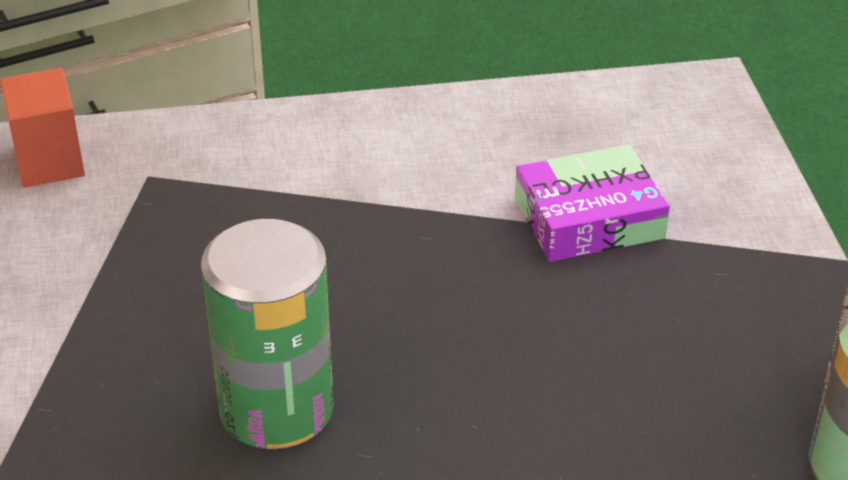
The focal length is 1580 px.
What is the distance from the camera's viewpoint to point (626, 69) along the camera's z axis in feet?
3.870

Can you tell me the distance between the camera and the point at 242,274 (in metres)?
0.824

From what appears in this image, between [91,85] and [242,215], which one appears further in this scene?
[91,85]

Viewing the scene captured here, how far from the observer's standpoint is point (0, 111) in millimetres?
2060

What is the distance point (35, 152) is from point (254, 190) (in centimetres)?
14.8

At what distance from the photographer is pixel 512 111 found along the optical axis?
114.0 centimetres

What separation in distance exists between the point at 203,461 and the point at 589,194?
0.309m

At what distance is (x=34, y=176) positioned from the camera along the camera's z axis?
1068mm

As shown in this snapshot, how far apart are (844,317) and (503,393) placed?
0.207m

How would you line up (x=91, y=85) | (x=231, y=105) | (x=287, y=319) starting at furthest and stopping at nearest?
1. (x=91, y=85)
2. (x=231, y=105)
3. (x=287, y=319)

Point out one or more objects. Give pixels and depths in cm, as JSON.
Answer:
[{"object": "box", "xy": [591, 202], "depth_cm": 101.5}]

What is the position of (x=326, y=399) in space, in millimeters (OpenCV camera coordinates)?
(-55, 90, 891)

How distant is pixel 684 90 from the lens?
3.804 feet

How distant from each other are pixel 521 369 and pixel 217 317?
20.2 cm

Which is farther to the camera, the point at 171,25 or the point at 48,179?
the point at 171,25

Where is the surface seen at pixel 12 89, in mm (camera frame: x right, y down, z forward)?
(-276, -101, 1058)

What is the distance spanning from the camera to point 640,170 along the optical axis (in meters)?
1.040

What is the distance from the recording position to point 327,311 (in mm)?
859
